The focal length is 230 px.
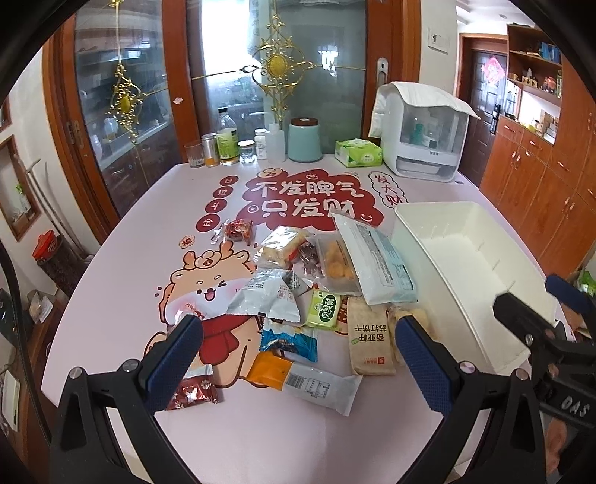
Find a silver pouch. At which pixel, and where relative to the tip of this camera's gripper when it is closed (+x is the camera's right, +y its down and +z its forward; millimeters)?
(266, 298), offset (-37, 23, 151)

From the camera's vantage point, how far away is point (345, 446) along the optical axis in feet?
0.605

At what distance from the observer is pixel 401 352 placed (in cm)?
9.9

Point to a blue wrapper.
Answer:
(289, 341)

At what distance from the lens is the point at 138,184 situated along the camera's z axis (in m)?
1.350

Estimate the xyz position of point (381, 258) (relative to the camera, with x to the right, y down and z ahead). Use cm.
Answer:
(11.8, 0.8, 30.1)

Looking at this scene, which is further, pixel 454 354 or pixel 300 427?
pixel 454 354

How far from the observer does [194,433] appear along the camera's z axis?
0.190 meters

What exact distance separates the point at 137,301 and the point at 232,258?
197 mm

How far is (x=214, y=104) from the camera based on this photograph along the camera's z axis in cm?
65.2

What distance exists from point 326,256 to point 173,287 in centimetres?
26.2

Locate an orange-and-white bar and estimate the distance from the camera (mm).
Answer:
(304,378), 234 mm

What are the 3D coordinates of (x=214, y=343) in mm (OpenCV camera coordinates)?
(-113, 125, 284)

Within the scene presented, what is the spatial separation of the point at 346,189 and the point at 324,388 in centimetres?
48.1

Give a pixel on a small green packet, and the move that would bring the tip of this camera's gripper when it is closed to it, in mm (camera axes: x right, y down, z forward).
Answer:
(323, 310), offset (37, 44, 172)

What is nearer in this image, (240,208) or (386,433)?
(386,433)

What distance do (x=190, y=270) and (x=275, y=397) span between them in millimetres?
261

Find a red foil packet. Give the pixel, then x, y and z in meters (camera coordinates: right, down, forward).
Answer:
(194, 389), at (-0.126, 0.169, 0.225)

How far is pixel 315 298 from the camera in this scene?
319 millimetres

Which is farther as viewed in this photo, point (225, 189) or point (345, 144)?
point (345, 144)

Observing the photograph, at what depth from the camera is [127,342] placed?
0.269 metres

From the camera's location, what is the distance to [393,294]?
10.75 inches

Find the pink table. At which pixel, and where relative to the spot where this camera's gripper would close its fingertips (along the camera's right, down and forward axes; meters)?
[283,432], offset (-0.014, 0.170, 0.070)
